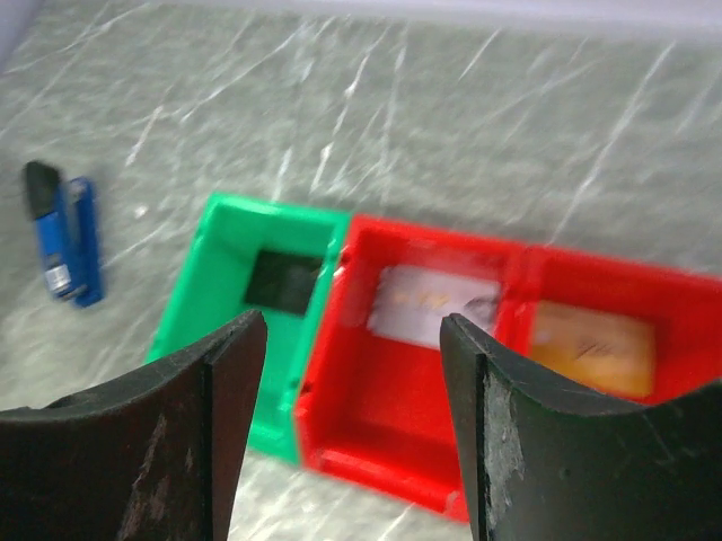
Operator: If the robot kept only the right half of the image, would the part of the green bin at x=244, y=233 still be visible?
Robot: no
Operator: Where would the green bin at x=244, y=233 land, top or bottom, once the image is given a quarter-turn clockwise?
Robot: top
